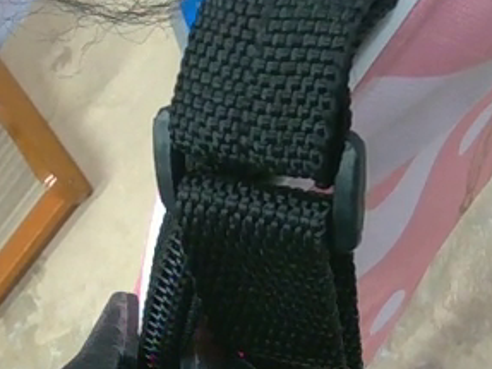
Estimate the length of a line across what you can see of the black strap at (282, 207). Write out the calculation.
Actual size ≈ 2.5 cm
Opposite edges: (163, 197), (358, 214)
Size in pixels = sqrt((358 - 163)^2 + (214 - 197)^2) = 196 px
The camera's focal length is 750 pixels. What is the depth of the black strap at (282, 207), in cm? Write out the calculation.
Distance from the camera = focal length * actual size / size in pixels = 750 * 2.5 / 196 = 9.6 cm
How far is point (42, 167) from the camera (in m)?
0.49
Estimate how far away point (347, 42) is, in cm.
8.7
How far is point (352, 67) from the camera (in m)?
0.09
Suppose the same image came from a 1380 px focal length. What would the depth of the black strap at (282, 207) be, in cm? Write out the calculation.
Distance from the camera = focal length * actual size / size in pixels = 1380 * 2.5 / 196 = 17.6 cm
